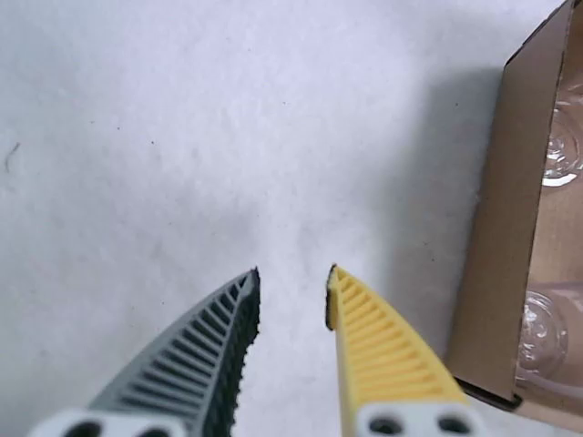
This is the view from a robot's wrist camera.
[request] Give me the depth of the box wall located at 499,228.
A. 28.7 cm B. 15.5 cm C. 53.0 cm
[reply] B
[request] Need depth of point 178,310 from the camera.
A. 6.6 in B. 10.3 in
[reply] A
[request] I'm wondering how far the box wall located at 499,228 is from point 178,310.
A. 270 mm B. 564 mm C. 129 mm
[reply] C
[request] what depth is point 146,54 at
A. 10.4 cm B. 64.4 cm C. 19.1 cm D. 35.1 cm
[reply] C
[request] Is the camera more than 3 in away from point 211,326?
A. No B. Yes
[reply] B
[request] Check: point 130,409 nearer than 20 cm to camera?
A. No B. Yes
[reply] B
